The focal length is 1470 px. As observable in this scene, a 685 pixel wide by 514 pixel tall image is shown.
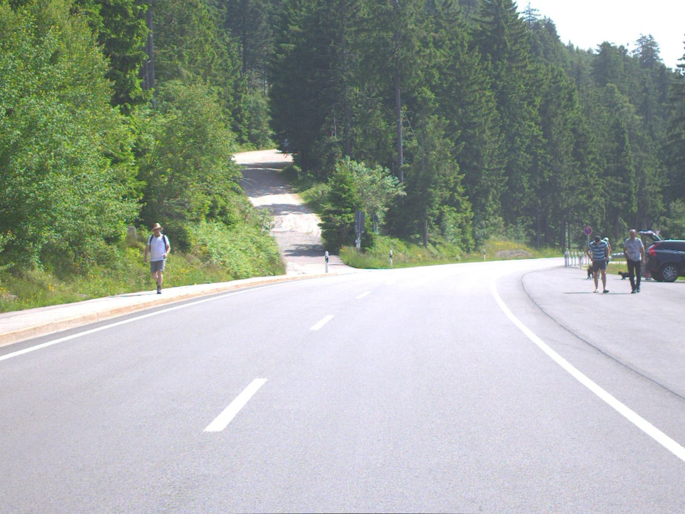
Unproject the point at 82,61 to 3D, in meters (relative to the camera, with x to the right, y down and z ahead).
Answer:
(-6.16, -4.59, 34.76)

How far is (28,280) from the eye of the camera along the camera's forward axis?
32413 millimetres

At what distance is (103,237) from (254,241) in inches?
1003

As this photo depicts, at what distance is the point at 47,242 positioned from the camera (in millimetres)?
34598

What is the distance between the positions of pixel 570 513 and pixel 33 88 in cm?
2667

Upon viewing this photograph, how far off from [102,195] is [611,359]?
21.6 meters

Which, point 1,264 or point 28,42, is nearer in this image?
point 1,264

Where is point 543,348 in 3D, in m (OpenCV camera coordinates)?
(2.74, 1.24, 20.00)

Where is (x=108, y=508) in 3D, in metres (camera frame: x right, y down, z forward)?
(-1.31, 1.39, 8.19)

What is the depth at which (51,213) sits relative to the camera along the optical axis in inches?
1315

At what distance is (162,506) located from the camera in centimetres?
814

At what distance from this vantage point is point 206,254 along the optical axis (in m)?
55.0

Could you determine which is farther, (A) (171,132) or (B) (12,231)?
(A) (171,132)

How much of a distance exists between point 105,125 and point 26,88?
21.7ft

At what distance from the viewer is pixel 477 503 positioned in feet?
27.6

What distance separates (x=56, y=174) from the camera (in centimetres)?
3394

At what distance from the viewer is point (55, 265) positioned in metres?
36.0

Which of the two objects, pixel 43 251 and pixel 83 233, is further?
pixel 83 233

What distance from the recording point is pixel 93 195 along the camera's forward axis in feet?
121

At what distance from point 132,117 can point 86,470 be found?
40.0 meters

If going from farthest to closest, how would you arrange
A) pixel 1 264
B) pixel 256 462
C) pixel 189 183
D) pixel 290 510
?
pixel 189 183
pixel 1 264
pixel 256 462
pixel 290 510

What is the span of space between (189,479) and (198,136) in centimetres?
4575

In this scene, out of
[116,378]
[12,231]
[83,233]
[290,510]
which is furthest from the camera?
[83,233]
